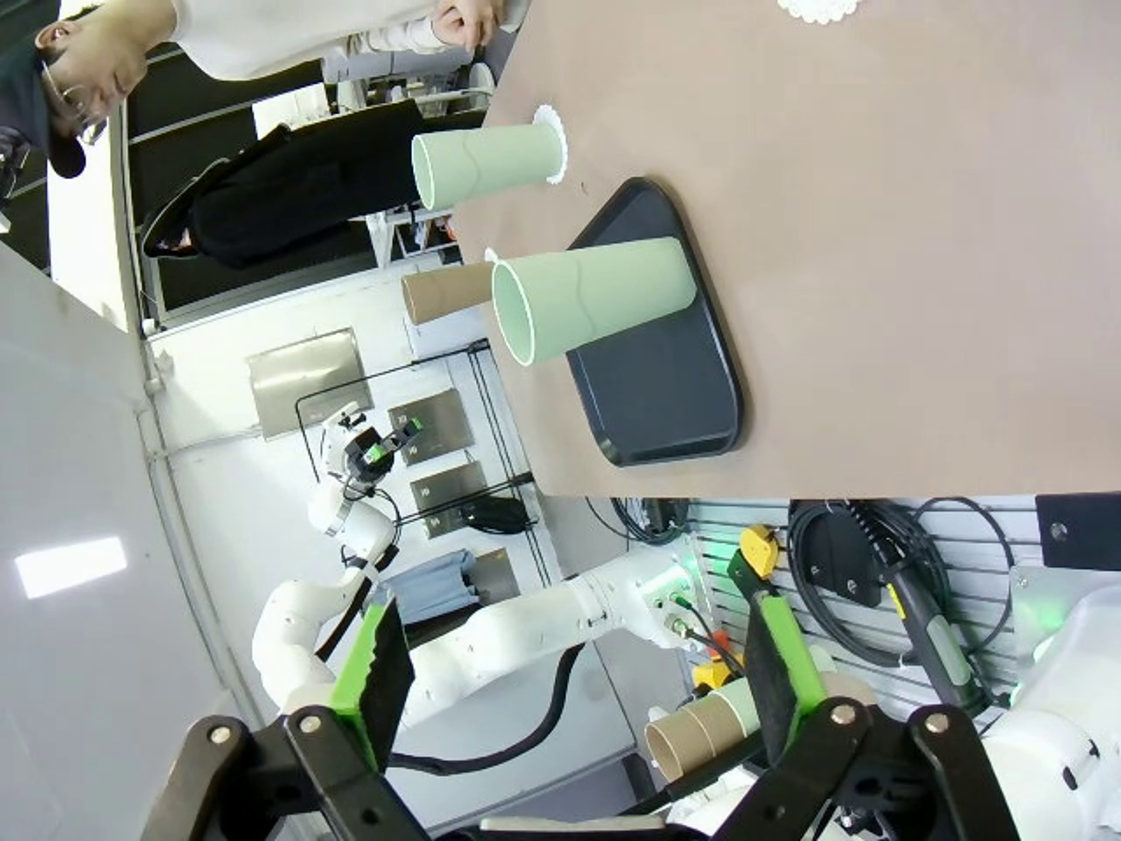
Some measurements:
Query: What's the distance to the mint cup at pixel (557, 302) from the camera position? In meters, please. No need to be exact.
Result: That's 0.47m.
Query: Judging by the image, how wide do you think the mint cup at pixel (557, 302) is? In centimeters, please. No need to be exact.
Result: That'd be about 7cm.
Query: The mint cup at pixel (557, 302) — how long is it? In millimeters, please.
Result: 167mm.
